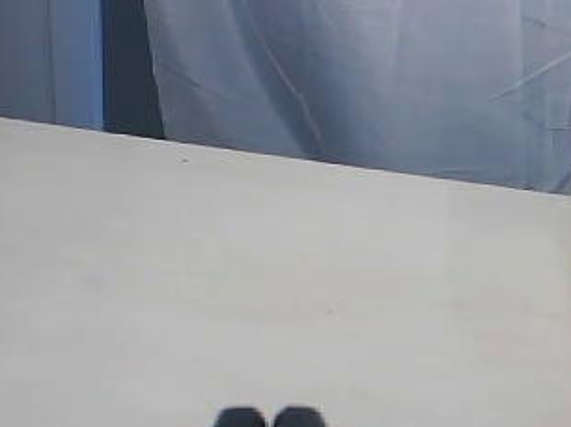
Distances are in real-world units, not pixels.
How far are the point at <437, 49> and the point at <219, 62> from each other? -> 25 cm
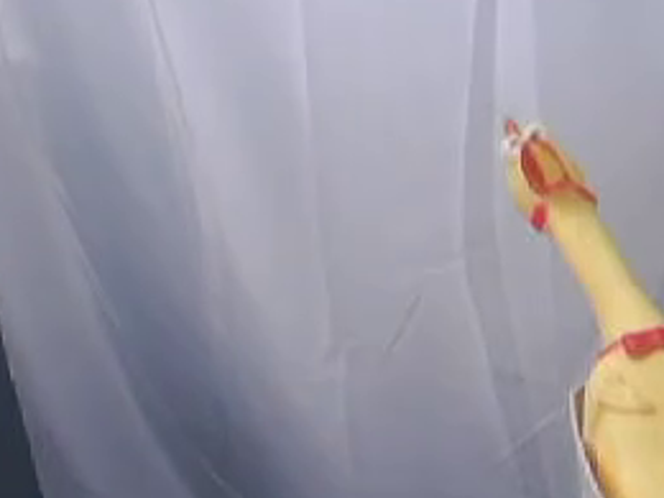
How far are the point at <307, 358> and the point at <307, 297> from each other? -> 5 cm
